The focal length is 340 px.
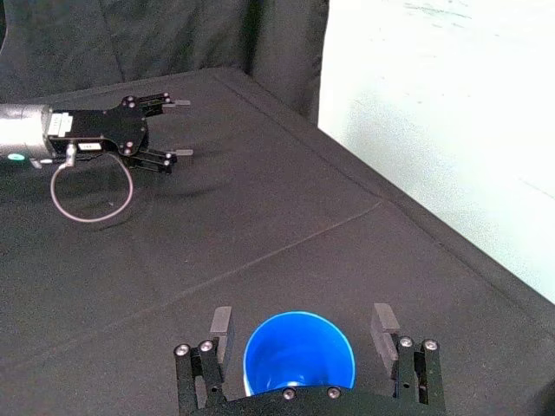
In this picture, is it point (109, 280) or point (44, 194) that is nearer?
point (109, 280)

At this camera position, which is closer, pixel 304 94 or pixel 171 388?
pixel 171 388

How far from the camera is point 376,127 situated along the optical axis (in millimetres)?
864

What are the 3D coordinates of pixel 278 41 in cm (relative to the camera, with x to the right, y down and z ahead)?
(-0.5, -41.5, 81.6)

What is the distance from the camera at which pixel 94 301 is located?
1.112ft

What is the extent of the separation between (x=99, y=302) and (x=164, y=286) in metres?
0.063

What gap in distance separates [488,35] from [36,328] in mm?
741

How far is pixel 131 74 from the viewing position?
747mm

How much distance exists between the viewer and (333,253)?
0.392m

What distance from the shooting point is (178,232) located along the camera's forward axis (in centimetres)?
41.2

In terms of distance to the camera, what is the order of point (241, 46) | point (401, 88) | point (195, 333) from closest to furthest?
point (195, 333)
point (401, 88)
point (241, 46)

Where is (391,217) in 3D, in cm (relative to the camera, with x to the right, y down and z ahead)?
(14.2, 0.5, 43.9)

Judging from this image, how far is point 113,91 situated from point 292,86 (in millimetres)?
414

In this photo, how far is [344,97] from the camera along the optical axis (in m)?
0.936

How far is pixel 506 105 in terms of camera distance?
0.569 meters

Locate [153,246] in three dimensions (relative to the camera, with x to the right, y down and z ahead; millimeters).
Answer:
(-148, 38, 395)

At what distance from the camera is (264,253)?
15.37 inches

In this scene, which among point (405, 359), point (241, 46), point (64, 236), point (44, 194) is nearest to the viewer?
point (405, 359)

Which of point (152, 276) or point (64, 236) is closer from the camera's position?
point (152, 276)

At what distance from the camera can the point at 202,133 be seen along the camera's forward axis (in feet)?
1.938

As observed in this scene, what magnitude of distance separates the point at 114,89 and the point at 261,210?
50.3cm

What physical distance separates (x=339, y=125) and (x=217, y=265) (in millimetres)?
740

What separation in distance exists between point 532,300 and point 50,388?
1.494 ft
